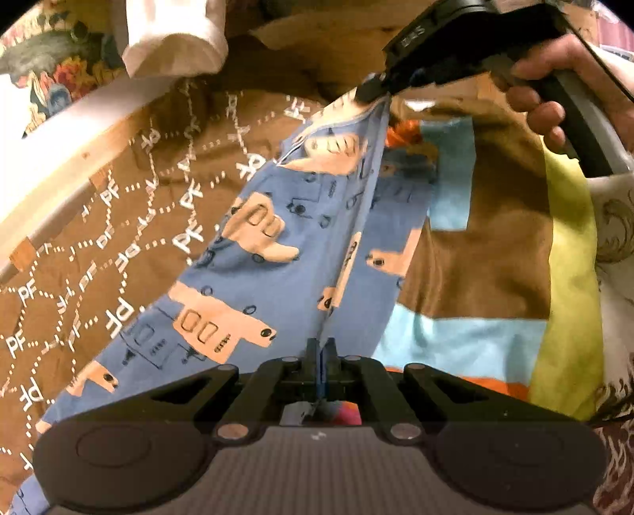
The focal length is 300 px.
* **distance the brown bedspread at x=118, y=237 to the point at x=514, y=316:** 16 in
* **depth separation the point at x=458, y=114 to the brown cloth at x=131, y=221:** 2 in
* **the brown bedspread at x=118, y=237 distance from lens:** 12 in
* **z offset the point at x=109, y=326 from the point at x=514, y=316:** 2 in
